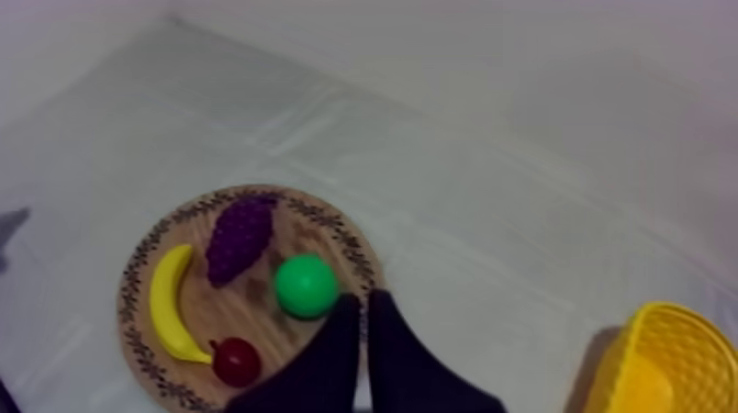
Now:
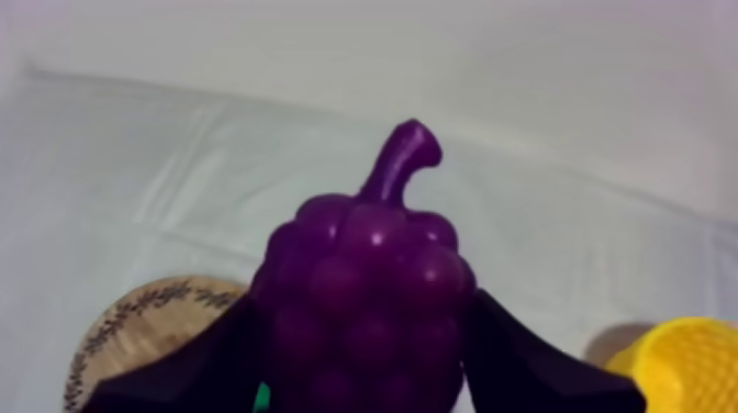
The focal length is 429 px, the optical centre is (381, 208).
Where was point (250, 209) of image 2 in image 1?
[349, 159]
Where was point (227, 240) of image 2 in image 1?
[324, 174]
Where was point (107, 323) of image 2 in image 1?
[200, 203]
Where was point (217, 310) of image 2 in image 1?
[305, 217]
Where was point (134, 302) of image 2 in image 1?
[231, 195]
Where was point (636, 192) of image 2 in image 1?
[653, 234]
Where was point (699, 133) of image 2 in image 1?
[710, 186]
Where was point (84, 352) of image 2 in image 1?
[170, 219]
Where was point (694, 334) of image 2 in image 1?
[684, 330]
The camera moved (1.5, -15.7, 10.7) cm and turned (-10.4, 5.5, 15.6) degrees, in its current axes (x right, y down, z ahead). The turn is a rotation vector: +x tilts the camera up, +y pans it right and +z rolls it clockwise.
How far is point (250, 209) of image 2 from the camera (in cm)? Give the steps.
In image 1: (349, 159)
Lens distortion: small
Without the rotation = (349, 159) rotated by (10.4, -5.5, -15.6) degrees = (282, 94)
Parallax in y = 94 − 209 = -115 px
Pixels from centre = 94 − 208 = -114 px
Depth = (focal length × move down − pixels from centre × move ahead) / parallax = (429 × (-15.7) − (-114) × 10.7) / (-115) = (-6735.3 − (-1219.8)) / (-115) = -5515.5 / (-115) = 48.0 cm
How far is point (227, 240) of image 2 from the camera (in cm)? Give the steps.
In image 1: (324, 174)
Lens distortion: too large to triangulate
Depth by eye ≈ 46.2 cm
